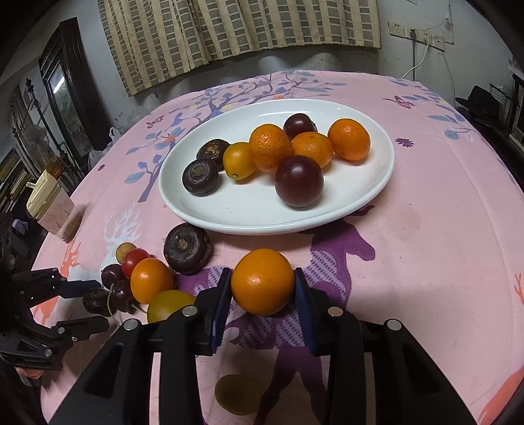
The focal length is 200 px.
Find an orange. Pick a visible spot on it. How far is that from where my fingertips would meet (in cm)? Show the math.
Where the fingertips would meet: pixel (265, 278), depth ~ 12.9 cm
Orange: pixel (262, 279), depth ~ 10.1 cm
Ahead = object depth - fingertip depth = 10.1 - 12.9 = -2.8 cm
Right of the fingertips ~ -0.1 cm
Down from the fingertips ~ -0.7 cm
Total distance = sqrt(ahead**2 + right**2 + down**2) = sqrt((-2.8)**2 + (-0.1)**2 + (-0.7)**2) = 2.9 cm
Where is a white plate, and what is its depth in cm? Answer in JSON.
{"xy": [237, 208], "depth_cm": 18.1}
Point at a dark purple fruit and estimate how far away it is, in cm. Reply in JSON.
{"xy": [299, 123], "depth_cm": 19.5}
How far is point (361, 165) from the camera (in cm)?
18.3
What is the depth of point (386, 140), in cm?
16.5
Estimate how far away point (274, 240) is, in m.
0.16
